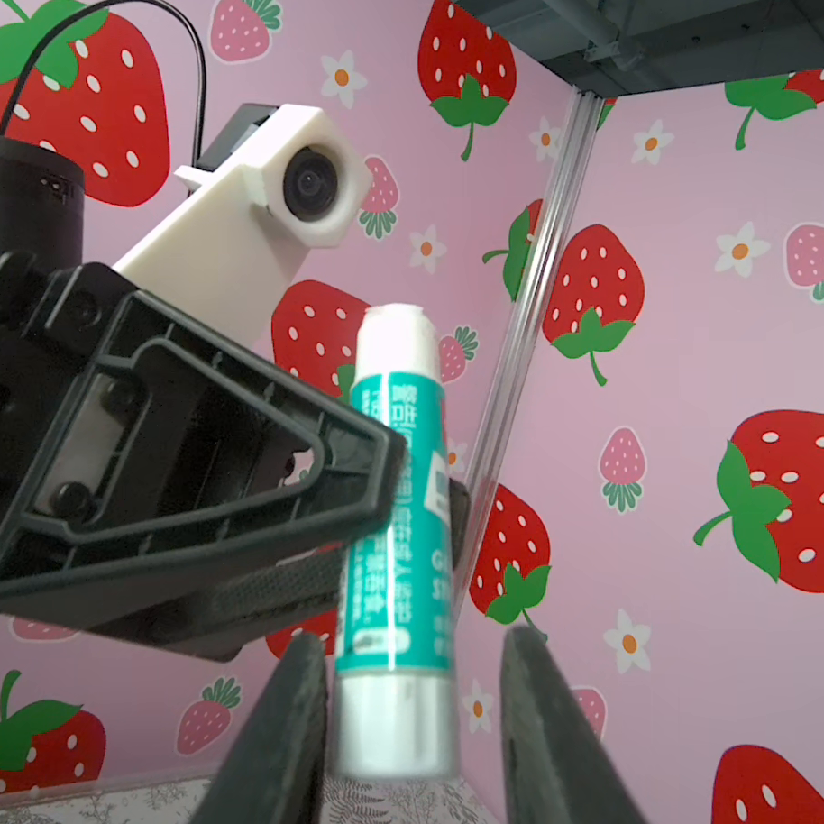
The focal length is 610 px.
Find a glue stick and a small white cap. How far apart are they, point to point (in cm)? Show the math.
Glue stick: at (398, 636), depth: about 9.2 cm
Small white cap: at (393, 707), depth: about 8.8 cm
Offset in the image plane: about 0.7 cm
Depth offset = 9.2 - 8.8 = 0.4 cm
Straight-line distance = sqrt(offset in the image plane^2 + depth offset^2) = sqrt(0.7^2 + 0.4^2) = 0.8 cm
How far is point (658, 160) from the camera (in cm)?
79.4
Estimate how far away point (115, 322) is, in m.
0.137
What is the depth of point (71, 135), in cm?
56.2
